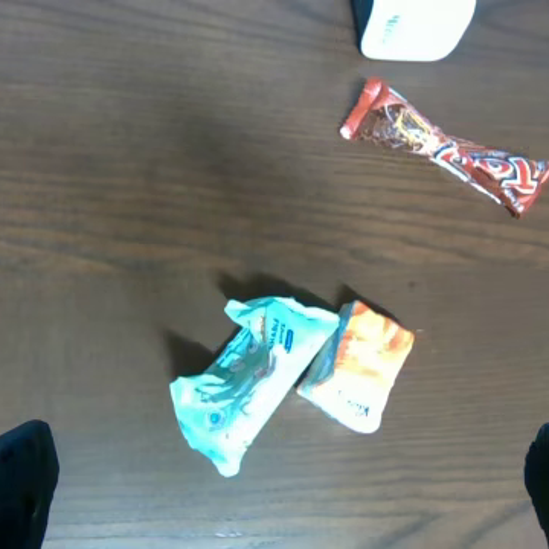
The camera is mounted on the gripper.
If the snack packet seen at <354, 368> were pushed sideways until it fit snugly against the teal packet seen at <226, 398>, which way would it travel in the photo, left or right? Answer: left
Looking at a see-through print of this image from the printed side, is the snack packet seen at <354, 368> to the left or right of the teal packet seen at <226, 398>? Answer: right
